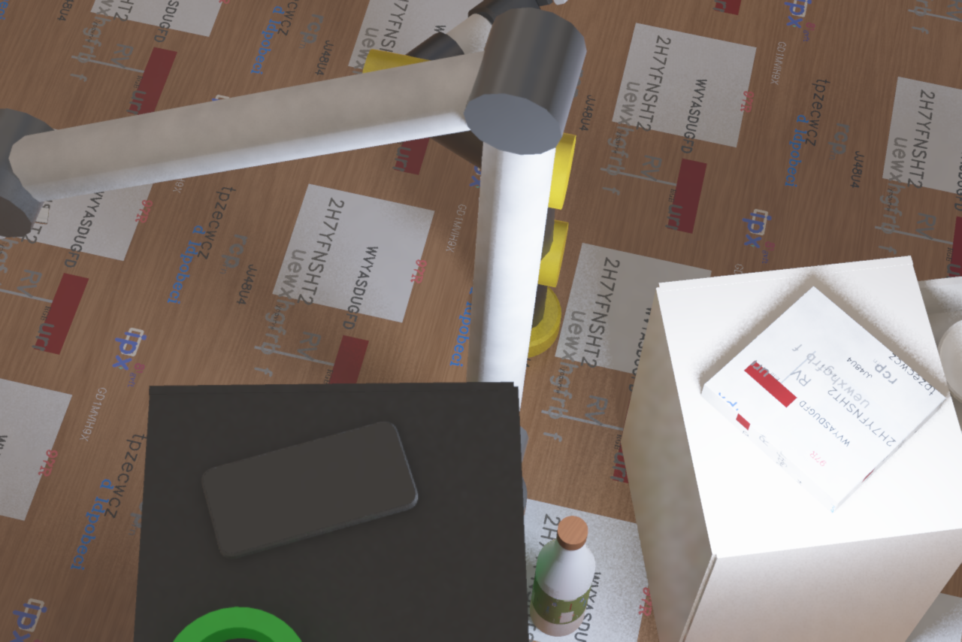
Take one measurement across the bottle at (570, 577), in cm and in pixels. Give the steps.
Real size ≈ 5.8 cm
Edges: (535, 569), (591, 582)
Apparent size = √((591 − 535)² + (582 − 569)²) = 57 px
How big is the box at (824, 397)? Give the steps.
Real size ≈ 16.5 cm
Edges: (757, 337), (890, 456)
Apparent size = √((890 − 757)² + (456 − 337)²) = 178 px
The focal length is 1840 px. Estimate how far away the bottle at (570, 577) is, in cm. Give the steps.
Depth = focal length × real size ÷ apparent size = 1840 × 5.8 ÷ 57 = 187.2 cm
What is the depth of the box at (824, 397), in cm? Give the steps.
Depth = focal length × real size ÷ apparent size = 1840 × 16.5 ÷ 178 = 170.6 cm
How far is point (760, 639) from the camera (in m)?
1.887
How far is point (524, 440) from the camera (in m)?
1.952
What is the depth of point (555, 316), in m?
2.134
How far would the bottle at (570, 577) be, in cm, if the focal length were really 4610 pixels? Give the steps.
Depth = focal length × real size ÷ apparent size = 4610 × 5.8 ÷ 57 = 469.1 cm
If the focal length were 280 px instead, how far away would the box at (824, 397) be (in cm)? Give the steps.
Depth = focal length × real size ÷ apparent size = 280 × 16.5 ÷ 178 = 26.0 cm
